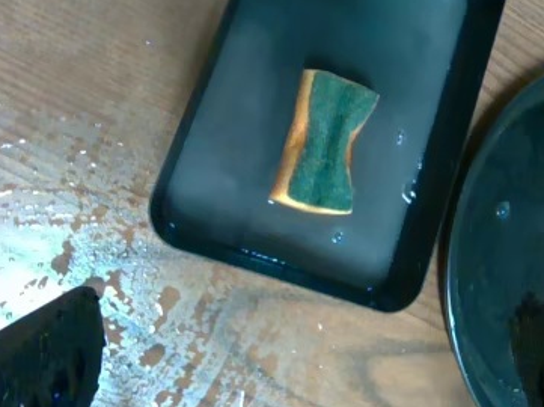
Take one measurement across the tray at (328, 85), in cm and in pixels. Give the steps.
Real span ≈ 19.2 cm
Edge pixels: (214, 42), (465, 136)
Apparent span = sqrt((465 - 214)^2 + (136 - 42)^2) = 268 px
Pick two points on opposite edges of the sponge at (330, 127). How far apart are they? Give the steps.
Real span ≈ 9.2 cm
Edge pixels: (308, 212), (344, 78)
Apparent span = sqrt((344 - 308)^2 + (212 - 78)^2) = 139 px
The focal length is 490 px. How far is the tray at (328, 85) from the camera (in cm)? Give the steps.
Depth = focal length * real span / apparent span = 490 * 19.2 / 268 = 35.1 cm
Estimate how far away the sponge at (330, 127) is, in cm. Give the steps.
Depth = focal length * real span / apparent span = 490 * 9.2 / 139 = 32.4 cm
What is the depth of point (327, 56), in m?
0.359
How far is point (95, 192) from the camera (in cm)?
30.8
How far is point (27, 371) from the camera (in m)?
0.071
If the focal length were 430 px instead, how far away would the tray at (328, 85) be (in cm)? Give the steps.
Depth = focal length * real span / apparent span = 430 * 19.2 / 268 = 30.8 cm
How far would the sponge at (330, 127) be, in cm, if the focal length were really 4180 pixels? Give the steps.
Depth = focal length * real span / apparent span = 4180 * 9.2 / 139 = 276.7 cm
